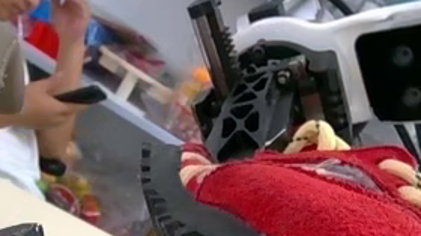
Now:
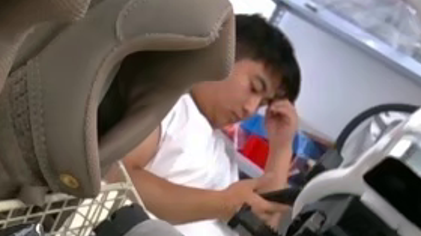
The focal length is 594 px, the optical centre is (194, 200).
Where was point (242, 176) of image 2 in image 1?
[32, 68]
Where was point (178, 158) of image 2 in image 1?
out of view
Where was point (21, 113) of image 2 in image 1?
out of view
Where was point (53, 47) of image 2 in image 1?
out of view
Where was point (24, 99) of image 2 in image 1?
out of view
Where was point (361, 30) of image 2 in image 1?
out of view
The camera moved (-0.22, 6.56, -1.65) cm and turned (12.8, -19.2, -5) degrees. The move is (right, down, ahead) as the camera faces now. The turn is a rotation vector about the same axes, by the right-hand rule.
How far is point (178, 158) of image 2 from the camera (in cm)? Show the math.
In image 1: out of view, so can't triangulate
Estimated depth: about 111.8 cm
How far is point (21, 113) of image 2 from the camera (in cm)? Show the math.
In image 1: out of view, so can't triangulate
Estimated depth: about 21.8 cm
